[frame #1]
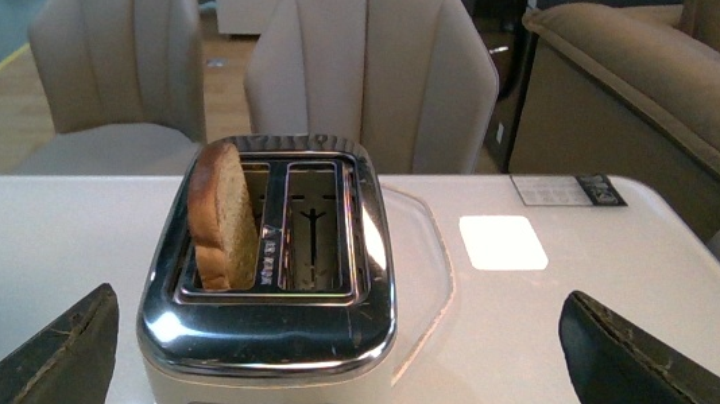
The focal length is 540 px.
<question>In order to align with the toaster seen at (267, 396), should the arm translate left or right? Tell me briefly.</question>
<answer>Confirmed: left.</answer>
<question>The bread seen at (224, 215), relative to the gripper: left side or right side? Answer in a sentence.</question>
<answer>That's left.</answer>
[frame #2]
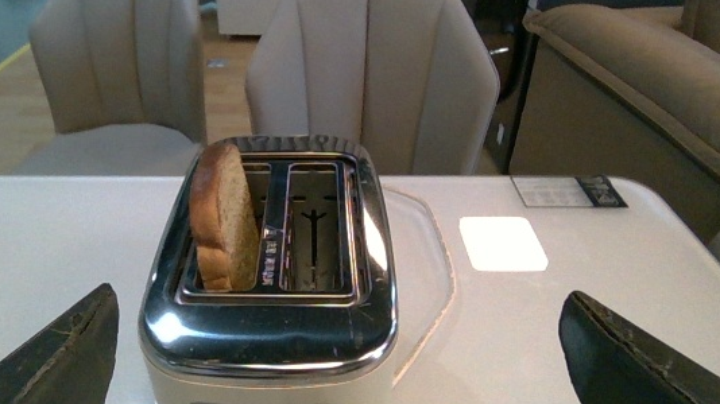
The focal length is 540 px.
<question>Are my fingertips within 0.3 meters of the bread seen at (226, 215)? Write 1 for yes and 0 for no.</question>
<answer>1</answer>
